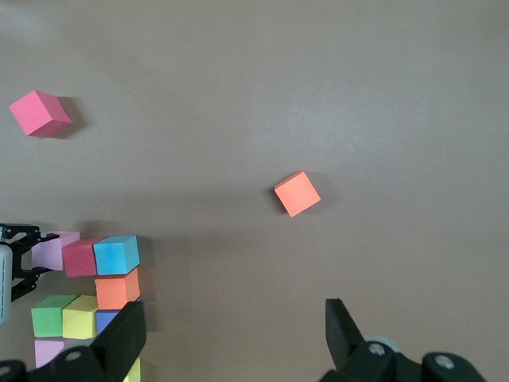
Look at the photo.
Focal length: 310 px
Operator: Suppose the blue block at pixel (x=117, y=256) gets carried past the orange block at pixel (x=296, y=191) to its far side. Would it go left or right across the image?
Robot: Right.
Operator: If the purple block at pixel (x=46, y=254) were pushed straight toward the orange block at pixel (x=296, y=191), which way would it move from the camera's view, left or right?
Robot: Right.
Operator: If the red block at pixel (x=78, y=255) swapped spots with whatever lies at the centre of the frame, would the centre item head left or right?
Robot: Left.
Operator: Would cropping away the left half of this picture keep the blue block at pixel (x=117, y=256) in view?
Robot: No.
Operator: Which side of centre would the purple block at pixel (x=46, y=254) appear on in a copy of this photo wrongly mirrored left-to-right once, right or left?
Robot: Right.
